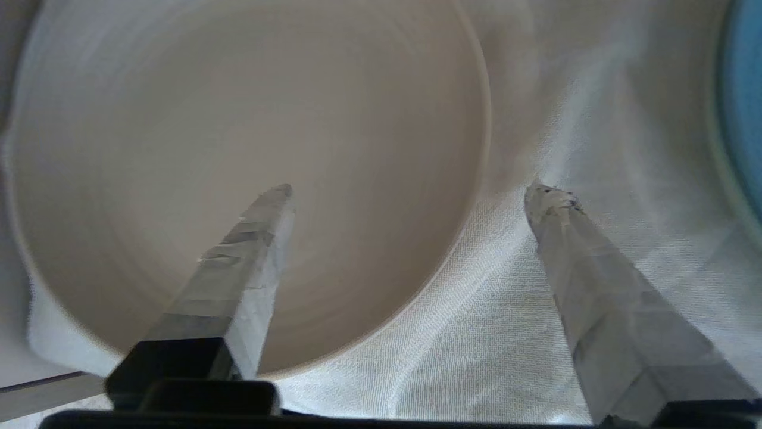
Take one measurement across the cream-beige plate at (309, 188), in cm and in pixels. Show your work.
True span ≈ 21.0 cm
Edges: (12, 188), (476, 188)
Span in the image = 476 - 12 = 464 px
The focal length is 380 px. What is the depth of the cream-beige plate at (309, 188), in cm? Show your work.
Depth = focal length * true span / span in the image = 380 * 21.0 / 464 = 17.2 cm
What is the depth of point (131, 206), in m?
0.18
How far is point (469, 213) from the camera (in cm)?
15.2
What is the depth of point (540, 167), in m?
0.15
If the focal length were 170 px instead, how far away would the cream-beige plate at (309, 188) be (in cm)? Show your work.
Depth = focal length * true span / span in the image = 170 * 21.0 / 464 = 7.7 cm
